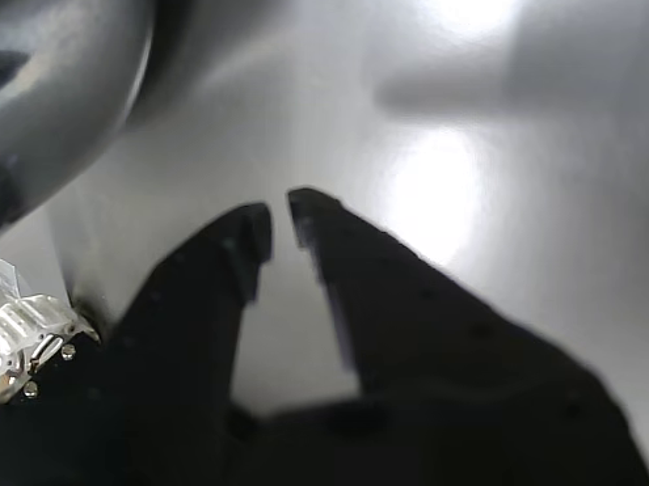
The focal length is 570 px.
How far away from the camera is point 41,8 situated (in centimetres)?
9.9

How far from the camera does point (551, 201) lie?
0.126m

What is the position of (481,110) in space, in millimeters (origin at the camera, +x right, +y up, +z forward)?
(36, 31, 123)

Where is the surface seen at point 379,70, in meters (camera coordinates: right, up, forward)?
(0.013, 0.042, 0.131)

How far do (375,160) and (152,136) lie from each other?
0.086 metres

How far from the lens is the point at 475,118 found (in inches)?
4.94

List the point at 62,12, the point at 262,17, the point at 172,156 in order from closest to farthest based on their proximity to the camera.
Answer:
the point at 62,12 < the point at 262,17 < the point at 172,156

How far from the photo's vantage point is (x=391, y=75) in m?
0.130

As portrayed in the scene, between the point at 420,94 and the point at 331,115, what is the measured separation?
27 mm

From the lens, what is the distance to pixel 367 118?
14.1 centimetres

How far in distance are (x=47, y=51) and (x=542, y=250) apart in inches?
5.03

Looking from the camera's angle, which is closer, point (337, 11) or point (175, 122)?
point (337, 11)

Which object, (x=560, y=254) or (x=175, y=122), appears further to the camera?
(x=175, y=122)

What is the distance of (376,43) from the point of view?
0.418ft

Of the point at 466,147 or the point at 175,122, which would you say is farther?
the point at 175,122

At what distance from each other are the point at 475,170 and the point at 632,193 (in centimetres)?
4.0

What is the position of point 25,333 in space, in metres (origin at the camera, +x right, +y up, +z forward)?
(-0.156, -0.046, 0.259)

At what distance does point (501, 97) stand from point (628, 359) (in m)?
0.081

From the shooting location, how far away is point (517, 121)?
120 mm

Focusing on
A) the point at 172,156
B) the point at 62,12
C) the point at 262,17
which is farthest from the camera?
the point at 172,156

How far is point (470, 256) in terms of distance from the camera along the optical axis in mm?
148

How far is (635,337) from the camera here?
0.430 ft

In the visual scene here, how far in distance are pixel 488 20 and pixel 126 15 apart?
87 mm
